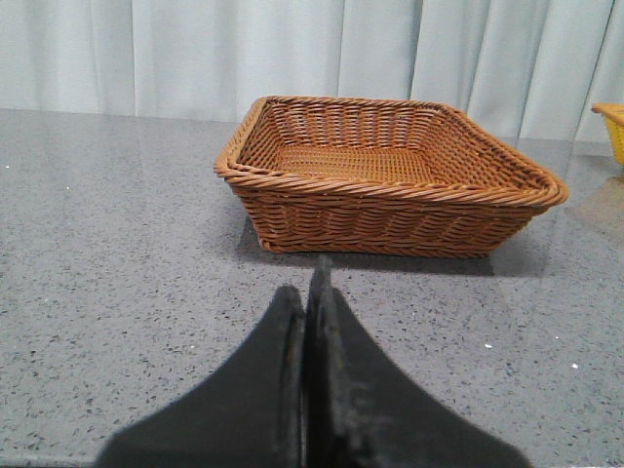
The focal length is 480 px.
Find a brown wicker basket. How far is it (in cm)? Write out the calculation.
Location: (390, 214)
Endpoints: (216, 172), (561, 181)
Apparent size = sqrt((561 - 216)**2 + (181 - 172)**2) = 345 px
Physical size ~ 23.6 cm
Distance = focal length * physical size / apparent size = 480 * 23.6 / 345 = 32.8 cm
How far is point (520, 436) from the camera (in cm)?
20.8
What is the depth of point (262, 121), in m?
0.534
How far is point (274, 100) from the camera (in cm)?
60.2
